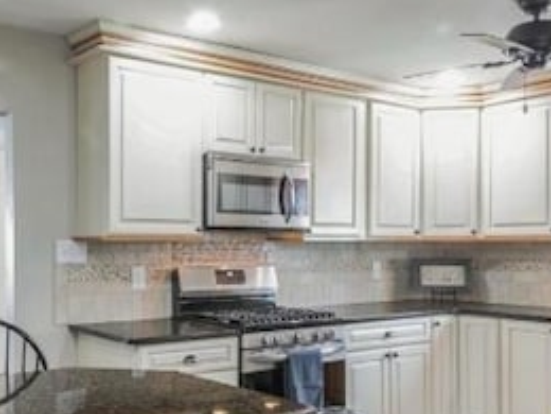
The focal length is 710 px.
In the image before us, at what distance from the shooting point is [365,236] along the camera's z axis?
4.71 m

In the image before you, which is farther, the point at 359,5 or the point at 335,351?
the point at 335,351

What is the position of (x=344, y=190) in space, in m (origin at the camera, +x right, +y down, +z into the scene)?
(0.41, -0.10, 4.56)

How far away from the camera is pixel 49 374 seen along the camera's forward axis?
7.22 ft

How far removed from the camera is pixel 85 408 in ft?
5.85

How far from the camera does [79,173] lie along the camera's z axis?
3.56 meters

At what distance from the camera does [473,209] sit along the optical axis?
197 inches

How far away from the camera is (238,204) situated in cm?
387

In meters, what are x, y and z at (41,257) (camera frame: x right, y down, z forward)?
(-1.19, 0.26, 3.43)

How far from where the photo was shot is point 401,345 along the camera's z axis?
4429 mm

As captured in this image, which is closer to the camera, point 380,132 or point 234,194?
point 234,194

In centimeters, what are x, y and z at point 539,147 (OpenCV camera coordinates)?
(161, -37, 474)

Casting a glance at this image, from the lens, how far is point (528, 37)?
3234mm

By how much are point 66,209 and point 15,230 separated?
30cm

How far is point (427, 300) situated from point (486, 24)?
233cm

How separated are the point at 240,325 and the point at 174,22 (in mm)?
1548

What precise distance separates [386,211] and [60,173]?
2235mm

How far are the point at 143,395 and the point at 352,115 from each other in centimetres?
303

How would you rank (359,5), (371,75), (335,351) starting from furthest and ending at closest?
(371,75), (335,351), (359,5)

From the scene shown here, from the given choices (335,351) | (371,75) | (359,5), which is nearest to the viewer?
(359,5)

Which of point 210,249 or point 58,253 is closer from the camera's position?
point 58,253

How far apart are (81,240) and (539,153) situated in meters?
2.91

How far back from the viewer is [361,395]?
13.6 feet
